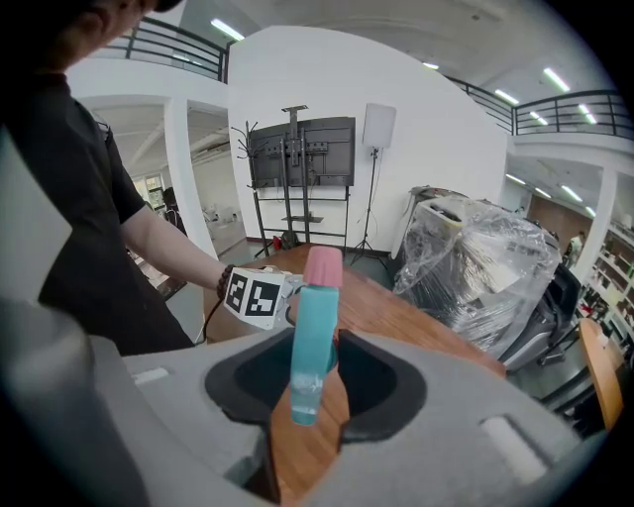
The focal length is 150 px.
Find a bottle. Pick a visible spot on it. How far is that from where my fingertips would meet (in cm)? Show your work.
Where the fingertips would meet: pixel (309, 324), depth ≈ 10.7 cm
Bottle: pixel (315, 323), depth ≈ 8.7 cm
Forward = object depth - fingertip depth = 8.7 - 10.7 = -2.0 cm
Right of the fingertips ≈ 0.5 cm
Down from the fingertips ≈ -1.0 cm
Total distance = sqrt(forward^2 + right^2 + down^2) = sqrt((-2.0)^2 + 0.5^2 + (-1.0)^2) = 2.3 cm
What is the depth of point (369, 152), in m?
1.280
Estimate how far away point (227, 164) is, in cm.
304.5
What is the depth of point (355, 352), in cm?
7.8
